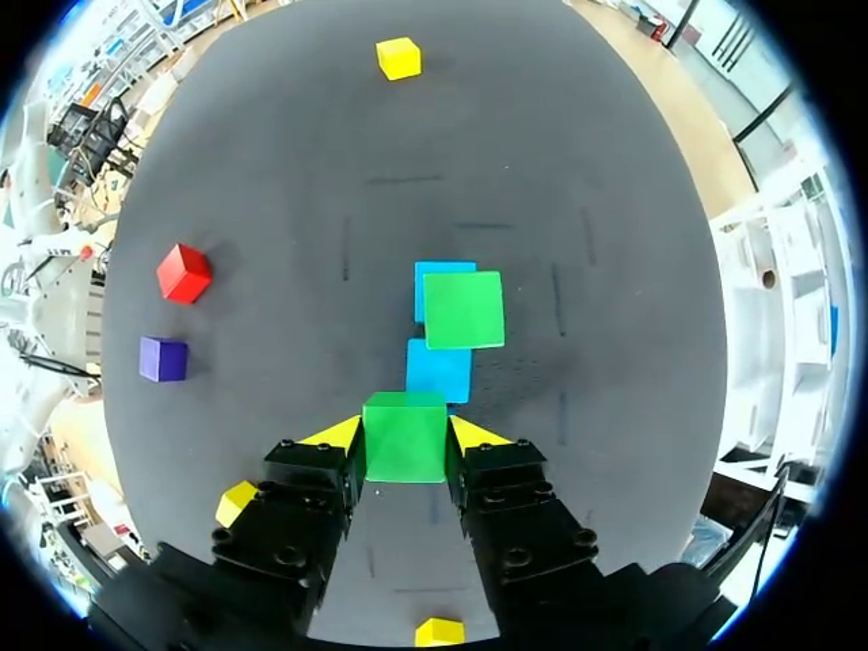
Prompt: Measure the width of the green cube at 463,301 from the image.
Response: Approx. 1 inch

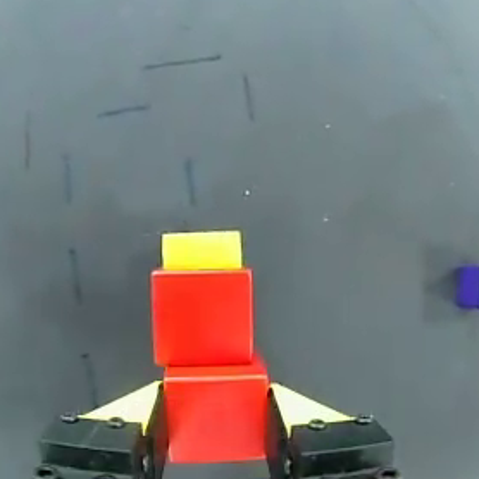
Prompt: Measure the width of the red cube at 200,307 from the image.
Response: Approx. 1 inch

